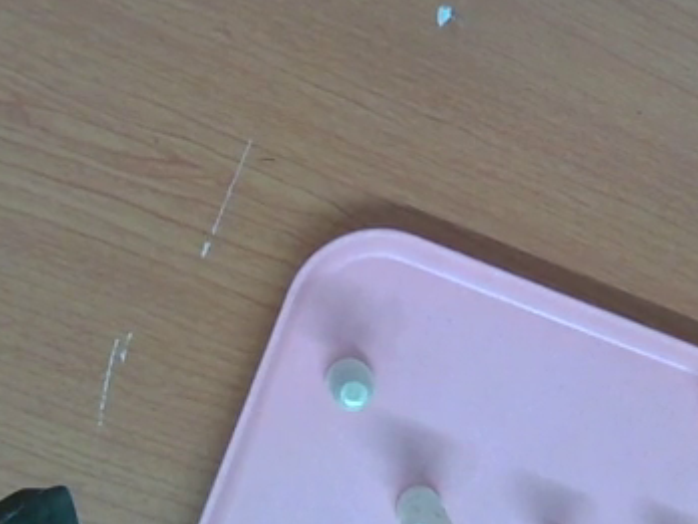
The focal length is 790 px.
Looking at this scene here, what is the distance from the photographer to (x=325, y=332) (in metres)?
0.29

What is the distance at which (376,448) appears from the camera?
28.8 cm

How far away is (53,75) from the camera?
29.2 centimetres

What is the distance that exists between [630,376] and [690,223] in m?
0.07

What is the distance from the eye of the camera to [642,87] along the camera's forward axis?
0.30 metres

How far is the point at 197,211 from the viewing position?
11.50 inches

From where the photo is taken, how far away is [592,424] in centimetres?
29.2

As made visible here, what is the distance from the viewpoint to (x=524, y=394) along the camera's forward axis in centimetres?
29.1

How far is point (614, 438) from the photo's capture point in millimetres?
292

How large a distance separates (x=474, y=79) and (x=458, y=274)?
2.98 inches

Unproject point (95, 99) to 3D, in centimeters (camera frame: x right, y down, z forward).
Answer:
(-9.0, -5.8, 29.2)

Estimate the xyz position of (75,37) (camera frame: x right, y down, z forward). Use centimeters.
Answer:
(-9.8, -8.1, 29.3)

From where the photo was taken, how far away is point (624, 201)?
29.9cm

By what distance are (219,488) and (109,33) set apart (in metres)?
0.17

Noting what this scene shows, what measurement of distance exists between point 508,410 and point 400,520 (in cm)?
5.6

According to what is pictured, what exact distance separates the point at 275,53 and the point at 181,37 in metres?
0.03

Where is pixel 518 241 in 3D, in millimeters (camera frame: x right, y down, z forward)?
(65, -8, 297)

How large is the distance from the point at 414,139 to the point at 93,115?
0.382ft
